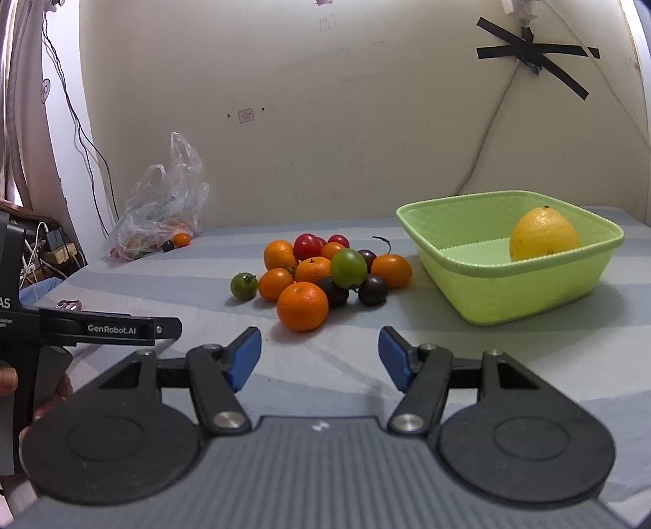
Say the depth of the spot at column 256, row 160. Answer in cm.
approx. 52.9 centimetres
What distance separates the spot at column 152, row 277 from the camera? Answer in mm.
approx. 406 millimetres
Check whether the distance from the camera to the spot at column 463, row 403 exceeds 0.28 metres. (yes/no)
no
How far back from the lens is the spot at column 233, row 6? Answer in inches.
approx. 15.7 inches
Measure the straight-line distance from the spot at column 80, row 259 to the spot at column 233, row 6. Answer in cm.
approx. 73.7 centimetres
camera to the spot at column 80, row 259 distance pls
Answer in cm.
approx. 65.5 centimetres
